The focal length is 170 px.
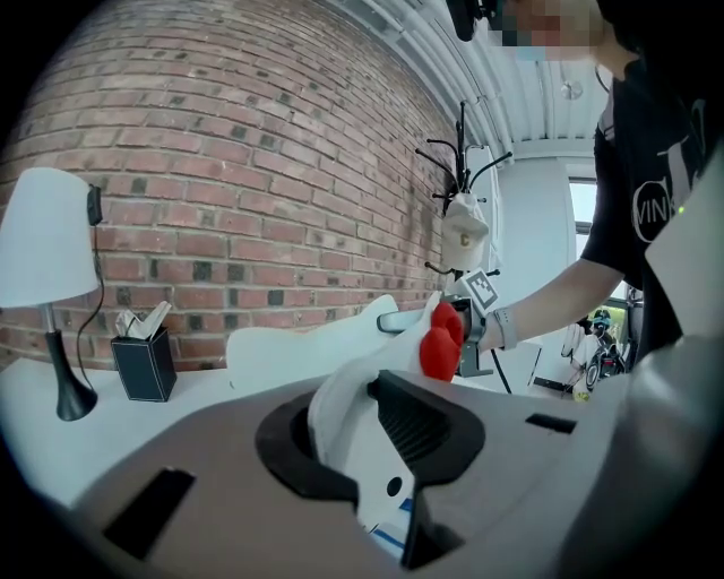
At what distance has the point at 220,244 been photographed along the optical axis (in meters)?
0.315

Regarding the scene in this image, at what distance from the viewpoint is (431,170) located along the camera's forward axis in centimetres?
87.9

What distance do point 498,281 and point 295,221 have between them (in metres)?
2.044

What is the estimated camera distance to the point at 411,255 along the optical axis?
82.1 centimetres

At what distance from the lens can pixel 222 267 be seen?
0.325 meters

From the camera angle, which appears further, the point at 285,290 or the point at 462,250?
the point at 462,250

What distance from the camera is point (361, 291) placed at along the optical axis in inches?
24.68

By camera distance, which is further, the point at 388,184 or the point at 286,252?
the point at 388,184

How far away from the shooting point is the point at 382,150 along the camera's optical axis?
1.973ft

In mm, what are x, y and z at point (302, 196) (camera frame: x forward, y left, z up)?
(429, 171, 259)

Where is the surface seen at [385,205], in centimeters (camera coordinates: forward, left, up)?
(65.2, -8.7, 34.0)

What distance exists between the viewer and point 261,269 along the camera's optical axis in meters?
0.390

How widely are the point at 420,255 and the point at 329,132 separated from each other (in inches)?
27.05

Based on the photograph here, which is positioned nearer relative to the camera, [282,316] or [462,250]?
[282,316]

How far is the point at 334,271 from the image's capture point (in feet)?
1.761

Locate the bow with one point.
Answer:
(442,343)

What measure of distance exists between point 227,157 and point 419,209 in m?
0.824

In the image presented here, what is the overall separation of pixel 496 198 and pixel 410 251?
0.736 metres
